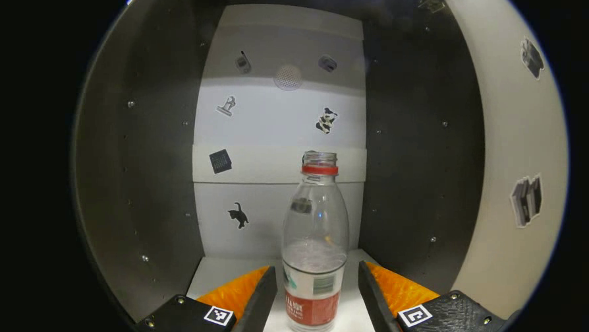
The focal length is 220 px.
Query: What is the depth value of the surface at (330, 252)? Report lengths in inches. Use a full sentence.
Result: The estimated depth of the surface at (330, 252) from the camera is 5.9 inches.
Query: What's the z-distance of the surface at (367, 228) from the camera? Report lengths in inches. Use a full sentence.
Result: As far as I can tell, the surface at (367, 228) is 14.9 inches from the camera.
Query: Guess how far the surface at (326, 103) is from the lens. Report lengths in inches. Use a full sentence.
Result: The estimated depth of the surface at (326, 103) from the camera is 15.0 inches.
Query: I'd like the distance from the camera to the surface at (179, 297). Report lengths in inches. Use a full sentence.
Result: The distance from the camera to the surface at (179, 297) is 3.2 inches.
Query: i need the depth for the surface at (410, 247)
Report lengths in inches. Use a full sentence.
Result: The depth of the surface at (410, 247) is 9.7 inches.
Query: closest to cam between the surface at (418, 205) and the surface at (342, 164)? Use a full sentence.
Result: Of the surface at (342, 164) and the surface at (418, 205), the one nearer the lens is the surface at (418, 205).
